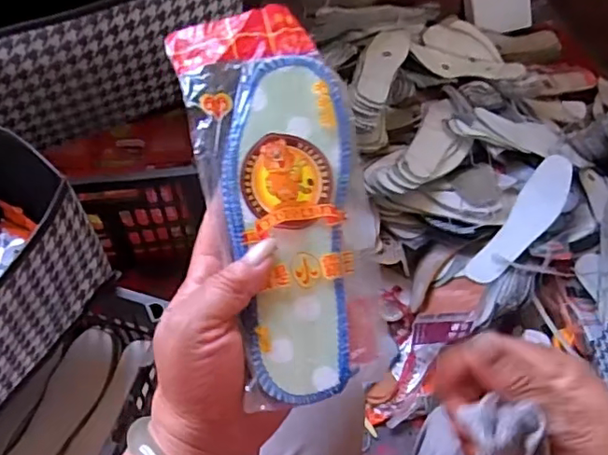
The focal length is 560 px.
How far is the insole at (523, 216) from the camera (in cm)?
86.2
